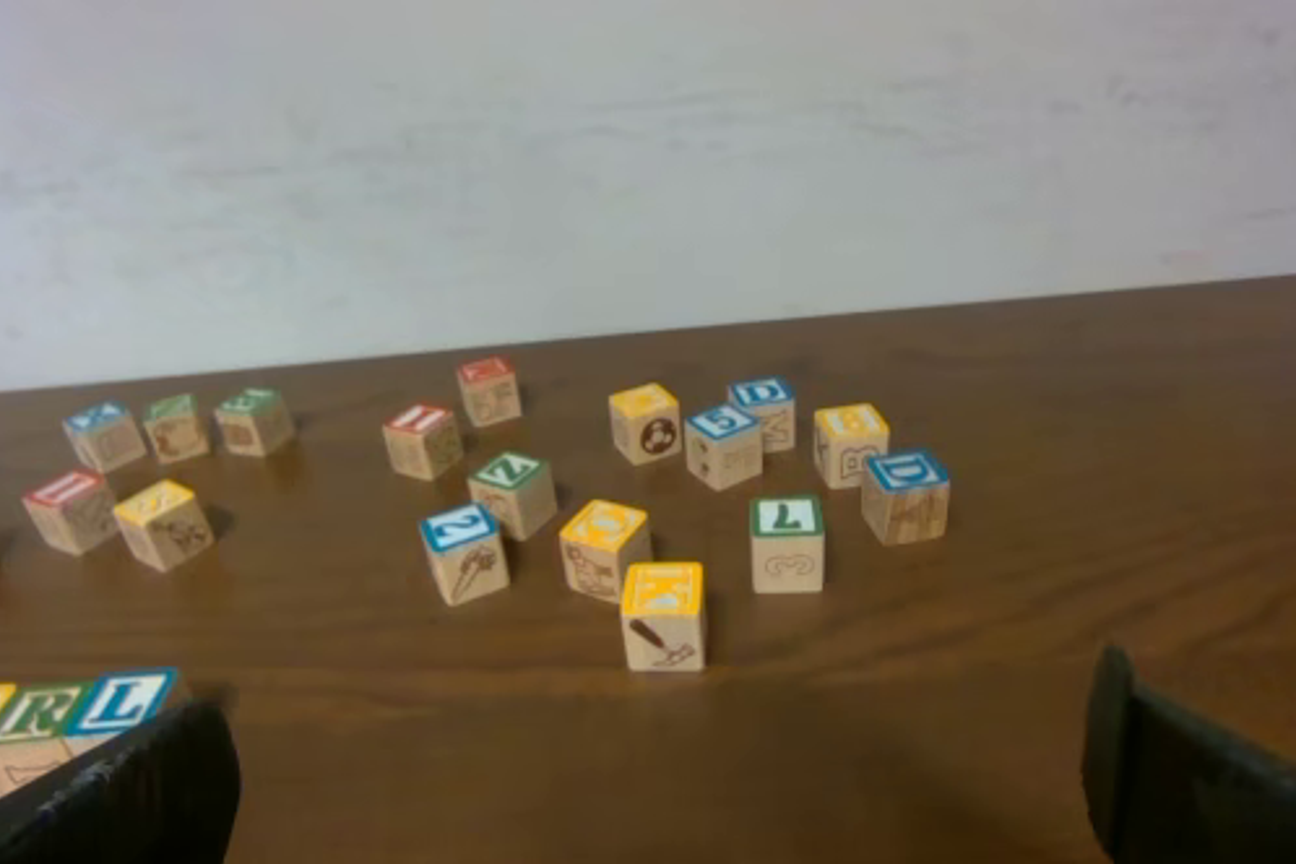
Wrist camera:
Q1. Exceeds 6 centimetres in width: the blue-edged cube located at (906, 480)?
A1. No.

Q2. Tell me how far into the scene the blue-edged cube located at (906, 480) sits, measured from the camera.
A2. It's about 0.376 metres away.

